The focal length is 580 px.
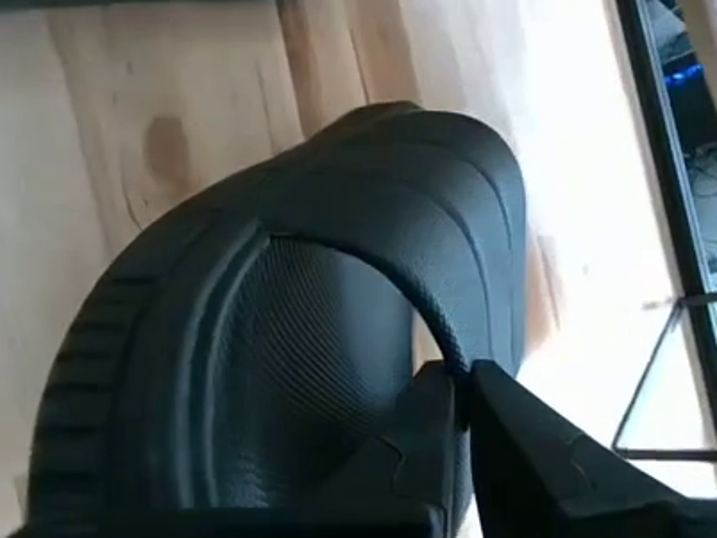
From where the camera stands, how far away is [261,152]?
0.844 ft

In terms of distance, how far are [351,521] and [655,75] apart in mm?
620

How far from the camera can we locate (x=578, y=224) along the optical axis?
1.375 ft

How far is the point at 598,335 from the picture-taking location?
405 millimetres

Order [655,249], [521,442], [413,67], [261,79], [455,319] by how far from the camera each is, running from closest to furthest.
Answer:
[521,442], [455,319], [261,79], [413,67], [655,249]

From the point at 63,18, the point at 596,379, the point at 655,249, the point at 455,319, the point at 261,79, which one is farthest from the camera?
the point at 655,249

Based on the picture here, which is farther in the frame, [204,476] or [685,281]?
[685,281]

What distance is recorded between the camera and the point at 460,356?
0.10 metres

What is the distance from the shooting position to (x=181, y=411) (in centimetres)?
8.8

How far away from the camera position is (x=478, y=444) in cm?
8.4

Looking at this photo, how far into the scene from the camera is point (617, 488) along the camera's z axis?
0.06 meters

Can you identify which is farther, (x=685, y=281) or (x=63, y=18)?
(x=685, y=281)

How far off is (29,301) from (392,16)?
24.2 cm

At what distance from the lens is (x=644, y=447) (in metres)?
0.42

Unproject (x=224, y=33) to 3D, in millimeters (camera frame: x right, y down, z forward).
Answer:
(-57, -102, 259)

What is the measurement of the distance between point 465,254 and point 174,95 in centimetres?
16.4

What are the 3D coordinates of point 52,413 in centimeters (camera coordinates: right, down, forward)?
(-4.5, 2.2, 8.9)

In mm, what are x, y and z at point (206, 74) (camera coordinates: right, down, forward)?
(-62, -80, 248)

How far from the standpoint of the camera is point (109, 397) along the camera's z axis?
0.287 feet

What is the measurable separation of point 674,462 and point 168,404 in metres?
0.47

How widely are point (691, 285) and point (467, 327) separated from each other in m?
0.51

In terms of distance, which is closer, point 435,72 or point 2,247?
point 2,247

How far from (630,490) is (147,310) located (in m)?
0.07
